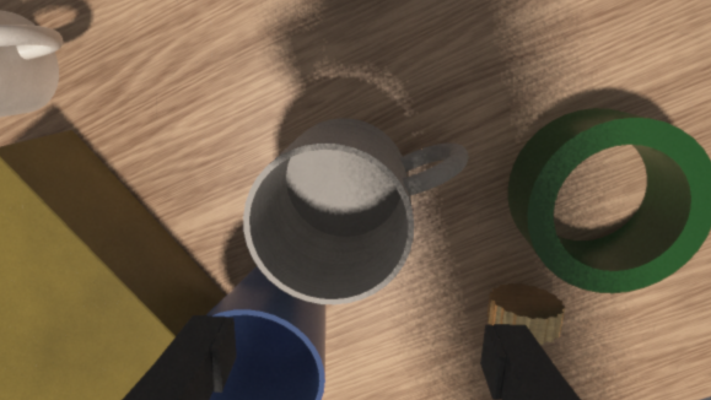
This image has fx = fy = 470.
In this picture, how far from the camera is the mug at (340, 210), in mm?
325 mm, roughly.

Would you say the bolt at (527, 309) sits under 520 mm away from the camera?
Yep

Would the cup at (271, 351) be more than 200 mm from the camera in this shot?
Yep

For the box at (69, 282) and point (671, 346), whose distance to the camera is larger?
Point (671, 346), I'd say.

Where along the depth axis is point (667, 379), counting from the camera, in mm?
That's 351 mm.

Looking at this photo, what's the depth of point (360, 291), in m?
Roughly 0.247 m.

